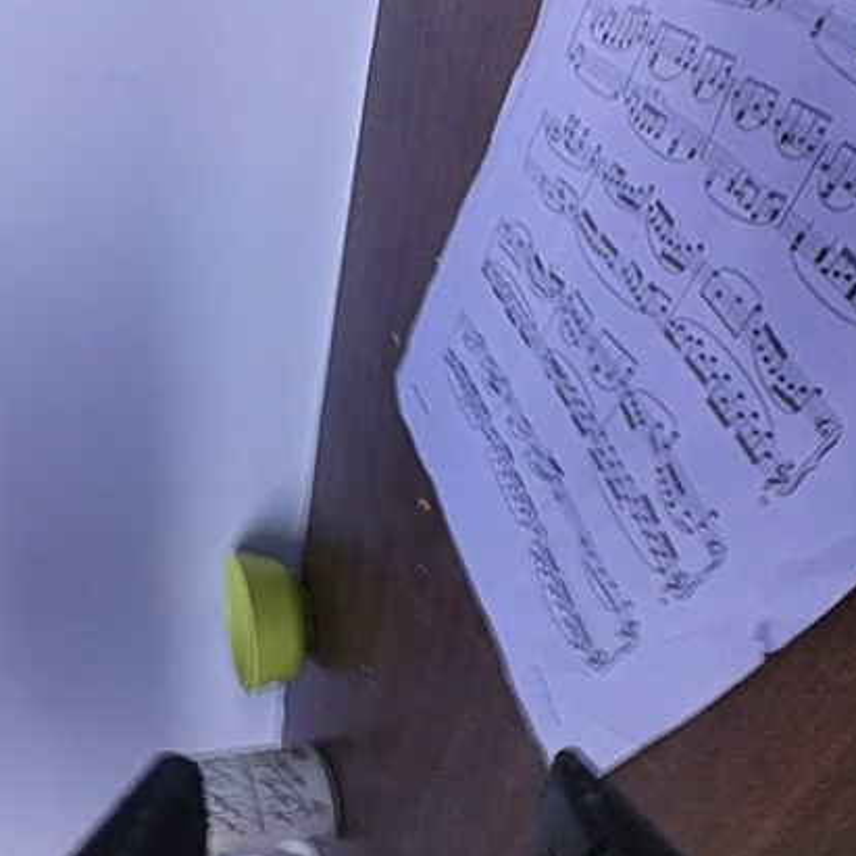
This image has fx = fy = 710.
**Question:** Looking down from my wrist, is the page at <723, 311> off to my left? (Y/N)
**Answer:** N

**Question:** To aim at the page at <723, 311>, must I shift up or down in what my camera sees? Reply in plain English.
**Answer:** I'd say up.

**Question:** In the direction the gripper is pointing, how far off is the page at <723, 311>? Reply in plain English.
**Answer:** Looks like 0.099 m.

